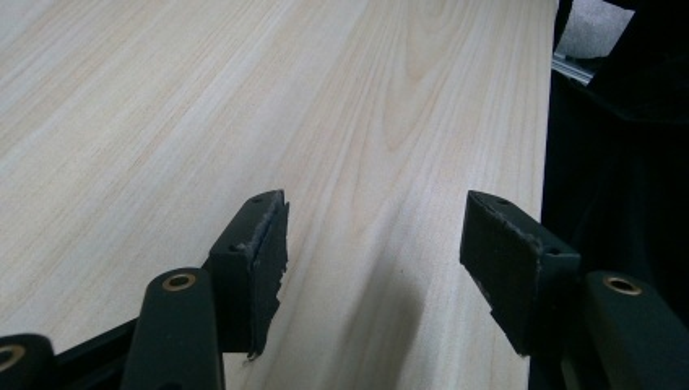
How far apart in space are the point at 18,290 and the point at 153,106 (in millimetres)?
74

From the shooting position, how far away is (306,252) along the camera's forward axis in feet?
0.403

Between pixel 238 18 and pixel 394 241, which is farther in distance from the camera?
pixel 238 18

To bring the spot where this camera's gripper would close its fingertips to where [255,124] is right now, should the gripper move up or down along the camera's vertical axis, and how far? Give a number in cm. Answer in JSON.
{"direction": "up", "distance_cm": 3.6}

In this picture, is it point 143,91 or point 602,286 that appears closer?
point 602,286

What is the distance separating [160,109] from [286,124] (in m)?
0.049

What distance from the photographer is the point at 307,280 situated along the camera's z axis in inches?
4.69

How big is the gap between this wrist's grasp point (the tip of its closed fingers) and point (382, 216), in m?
0.021

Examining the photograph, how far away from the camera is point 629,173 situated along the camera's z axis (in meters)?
0.237

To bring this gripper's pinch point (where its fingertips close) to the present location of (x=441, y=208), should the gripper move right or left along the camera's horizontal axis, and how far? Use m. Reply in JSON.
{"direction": "right", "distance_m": 0.029}

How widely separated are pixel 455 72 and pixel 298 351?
14.6cm

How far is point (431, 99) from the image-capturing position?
165 mm

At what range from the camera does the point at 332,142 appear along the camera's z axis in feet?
0.473

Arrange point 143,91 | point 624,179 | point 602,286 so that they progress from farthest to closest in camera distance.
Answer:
point 624,179 → point 143,91 → point 602,286

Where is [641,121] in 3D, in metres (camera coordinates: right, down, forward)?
(0.220, -0.055, 0.260)

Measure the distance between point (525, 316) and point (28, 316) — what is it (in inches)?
5.15

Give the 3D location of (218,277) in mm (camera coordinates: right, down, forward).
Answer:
(-24, 16, 68)

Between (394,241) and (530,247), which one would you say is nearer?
(530,247)

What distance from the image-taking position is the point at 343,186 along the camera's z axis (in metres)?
0.137

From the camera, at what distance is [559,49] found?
1208 mm

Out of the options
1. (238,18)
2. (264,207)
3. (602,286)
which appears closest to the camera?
(602,286)

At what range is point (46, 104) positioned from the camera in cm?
12.9

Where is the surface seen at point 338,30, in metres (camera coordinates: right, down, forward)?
(-0.003, -0.082, 0.174)

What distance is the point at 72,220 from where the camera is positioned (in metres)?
0.113

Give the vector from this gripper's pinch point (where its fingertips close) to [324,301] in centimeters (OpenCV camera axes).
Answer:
(-1.6, 2.8, 0.4)

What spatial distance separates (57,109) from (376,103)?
0.405 feet

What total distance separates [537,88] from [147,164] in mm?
185
